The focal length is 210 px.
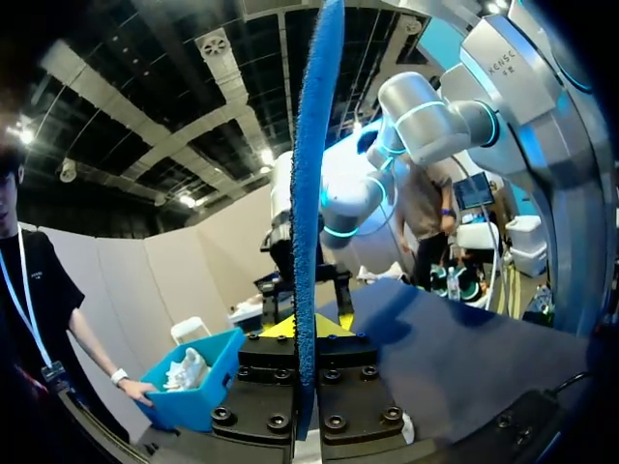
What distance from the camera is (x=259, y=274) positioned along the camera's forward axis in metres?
2.425

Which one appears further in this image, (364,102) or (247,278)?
(364,102)

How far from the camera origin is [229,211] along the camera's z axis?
242.6 centimetres

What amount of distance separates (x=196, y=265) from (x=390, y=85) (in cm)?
267.9

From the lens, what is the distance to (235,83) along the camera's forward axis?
312.2 centimetres

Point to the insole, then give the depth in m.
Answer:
(309,193), 0.054 m

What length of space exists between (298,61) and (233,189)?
4.647 meters

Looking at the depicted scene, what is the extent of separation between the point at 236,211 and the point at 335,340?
2.527m

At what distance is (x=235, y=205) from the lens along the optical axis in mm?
2416

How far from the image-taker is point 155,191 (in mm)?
4699

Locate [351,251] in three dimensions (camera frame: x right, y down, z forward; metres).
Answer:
(0.477, 0.165, 2.203)

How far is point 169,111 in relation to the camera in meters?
2.832

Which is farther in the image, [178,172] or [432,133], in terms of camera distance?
[178,172]

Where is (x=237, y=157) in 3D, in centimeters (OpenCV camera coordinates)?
(-212.7, -240.6, 560.3)

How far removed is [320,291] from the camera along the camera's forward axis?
91.46 inches

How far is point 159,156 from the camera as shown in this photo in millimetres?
3617

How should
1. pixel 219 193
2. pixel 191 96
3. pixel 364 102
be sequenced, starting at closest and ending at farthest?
pixel 191 96, pixel 364 102, pixel 219 193

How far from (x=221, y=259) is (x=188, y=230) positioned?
61.6 cm
